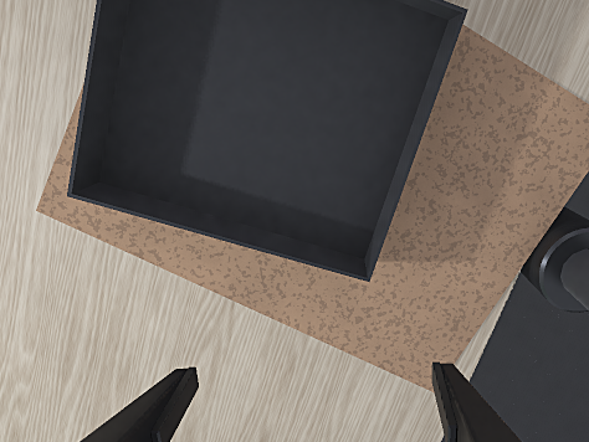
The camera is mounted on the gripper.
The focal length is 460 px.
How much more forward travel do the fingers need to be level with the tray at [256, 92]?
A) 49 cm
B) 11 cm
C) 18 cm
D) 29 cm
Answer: D
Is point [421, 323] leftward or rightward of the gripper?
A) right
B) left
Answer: A
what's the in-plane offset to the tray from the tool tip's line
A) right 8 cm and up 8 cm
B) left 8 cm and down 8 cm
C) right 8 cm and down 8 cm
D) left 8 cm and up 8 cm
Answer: D
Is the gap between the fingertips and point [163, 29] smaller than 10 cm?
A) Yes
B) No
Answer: B
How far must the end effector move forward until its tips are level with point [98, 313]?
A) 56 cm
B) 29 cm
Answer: B
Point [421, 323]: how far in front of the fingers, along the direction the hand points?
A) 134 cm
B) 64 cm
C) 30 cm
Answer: C
